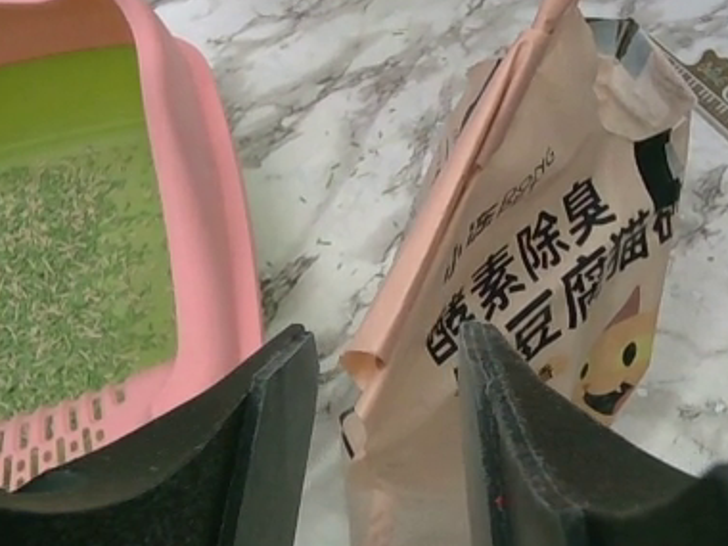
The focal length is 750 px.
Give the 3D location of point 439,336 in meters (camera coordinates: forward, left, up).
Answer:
(0.263, -0.027, -0.022)

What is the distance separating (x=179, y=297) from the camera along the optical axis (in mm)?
390

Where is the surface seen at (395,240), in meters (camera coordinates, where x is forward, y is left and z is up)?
(0.529, -0.023, 0.023)

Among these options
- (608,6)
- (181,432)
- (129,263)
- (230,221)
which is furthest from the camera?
(608,6)

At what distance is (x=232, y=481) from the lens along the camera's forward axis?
0.289 ft

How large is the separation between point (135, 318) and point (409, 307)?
0.352m

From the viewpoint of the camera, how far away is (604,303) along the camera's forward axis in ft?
1.035

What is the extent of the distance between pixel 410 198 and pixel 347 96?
12.1 centimetres

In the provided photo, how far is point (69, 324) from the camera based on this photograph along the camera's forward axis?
0.511 metres

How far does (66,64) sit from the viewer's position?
21.96 inches

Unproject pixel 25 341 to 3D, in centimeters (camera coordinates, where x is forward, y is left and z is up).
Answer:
(50.5, 21.8, -4.4)

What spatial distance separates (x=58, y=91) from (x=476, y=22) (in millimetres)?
346

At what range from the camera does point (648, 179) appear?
0.306 m

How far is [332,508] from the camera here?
0.433m

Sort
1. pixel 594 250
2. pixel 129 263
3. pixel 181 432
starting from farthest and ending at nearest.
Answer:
1. pixel 129 263
2. pixel 594 250
3. pixel 181 432

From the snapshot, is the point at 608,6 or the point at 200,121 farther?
the point at 608,6

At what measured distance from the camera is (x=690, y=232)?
19.83 inches

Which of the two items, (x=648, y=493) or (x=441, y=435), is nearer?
(x=648, y=493)

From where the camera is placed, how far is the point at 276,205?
558mm

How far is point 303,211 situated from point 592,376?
0.906ft

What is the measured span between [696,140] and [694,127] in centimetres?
1.4

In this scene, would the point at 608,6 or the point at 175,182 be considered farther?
the point at 608,6

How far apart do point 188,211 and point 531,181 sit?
214mm
